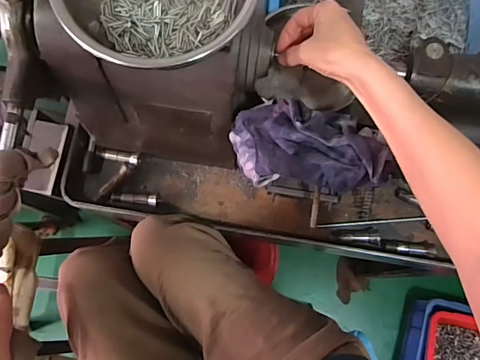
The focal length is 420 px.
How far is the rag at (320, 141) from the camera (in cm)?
45.3
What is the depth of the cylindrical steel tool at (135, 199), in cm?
66.1
